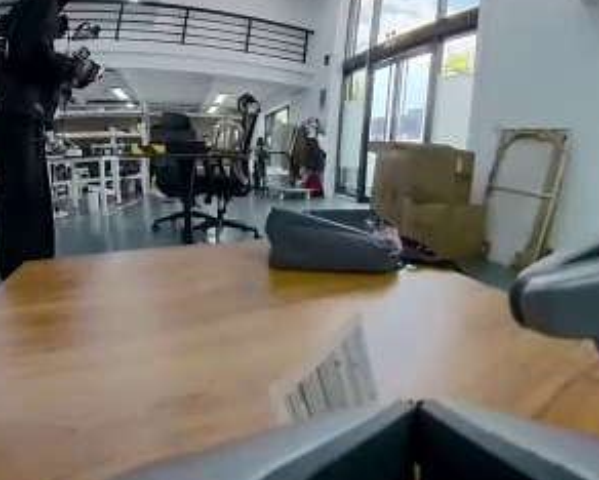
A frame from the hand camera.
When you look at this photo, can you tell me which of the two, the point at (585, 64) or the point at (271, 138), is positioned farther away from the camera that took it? point at (271, 138)
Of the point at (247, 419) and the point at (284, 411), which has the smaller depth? point at (284, 411)
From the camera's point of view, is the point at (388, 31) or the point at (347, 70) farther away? point at (347, 70)
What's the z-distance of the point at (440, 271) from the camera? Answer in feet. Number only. 2.3
